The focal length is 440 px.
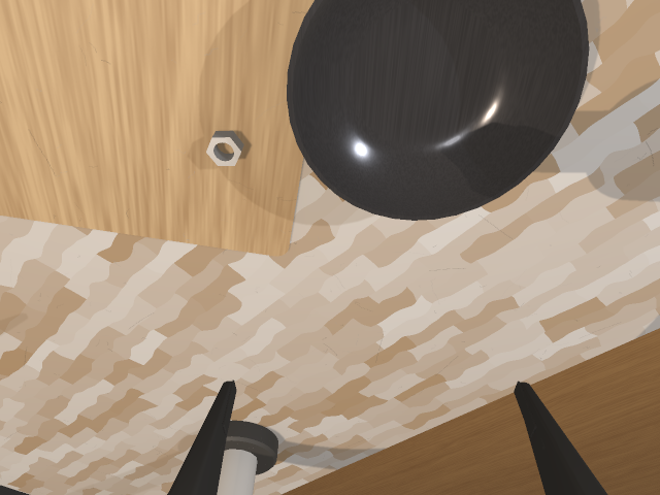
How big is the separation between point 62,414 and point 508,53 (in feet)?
1.79

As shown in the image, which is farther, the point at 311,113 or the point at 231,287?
the point at 231,287

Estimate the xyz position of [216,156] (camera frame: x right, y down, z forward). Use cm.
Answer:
(-7.2, -5.7, 27.6)

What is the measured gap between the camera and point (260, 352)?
41.3 centimetres

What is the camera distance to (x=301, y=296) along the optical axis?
367 millimetres

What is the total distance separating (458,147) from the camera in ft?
0.89

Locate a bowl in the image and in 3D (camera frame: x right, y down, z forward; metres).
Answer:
(433, 98), at (0.061, -0.087, 0.257)

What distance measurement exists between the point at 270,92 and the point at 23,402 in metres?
0.45

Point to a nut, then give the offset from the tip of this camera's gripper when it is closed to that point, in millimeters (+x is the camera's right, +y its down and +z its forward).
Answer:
(221,156), offset (-83, -100, 149)

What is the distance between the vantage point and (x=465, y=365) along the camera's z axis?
0.42 m

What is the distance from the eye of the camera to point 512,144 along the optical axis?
256mm

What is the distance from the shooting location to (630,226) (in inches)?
12.53

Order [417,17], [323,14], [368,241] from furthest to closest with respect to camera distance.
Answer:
[368,241] → [417,17] → [323,14]

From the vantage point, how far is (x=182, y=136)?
27.8cm

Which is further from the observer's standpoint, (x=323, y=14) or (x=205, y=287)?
(x=205, y=287)

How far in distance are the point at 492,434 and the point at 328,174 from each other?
2.13 metres

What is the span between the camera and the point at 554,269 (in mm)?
345

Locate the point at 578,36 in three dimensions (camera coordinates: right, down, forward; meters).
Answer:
(0.116, -0.099, 0.206)

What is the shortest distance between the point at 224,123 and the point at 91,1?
3.54 inches
